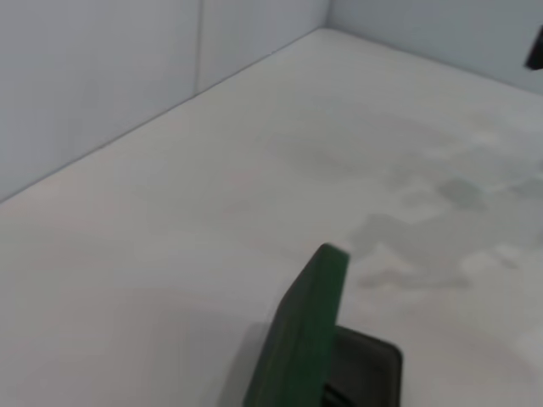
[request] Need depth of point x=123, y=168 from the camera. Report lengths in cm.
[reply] approximately 44.7 cm
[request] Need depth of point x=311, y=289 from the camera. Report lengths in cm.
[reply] approximately 25.5 cm
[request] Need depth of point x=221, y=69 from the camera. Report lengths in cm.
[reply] approximately 60.7 cm
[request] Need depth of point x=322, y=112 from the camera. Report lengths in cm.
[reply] approximately 59.9 cm
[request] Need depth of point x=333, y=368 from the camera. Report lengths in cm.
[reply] approximately 31.3 cm
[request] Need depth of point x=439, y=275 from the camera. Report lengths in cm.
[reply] approximately 40.0 cm
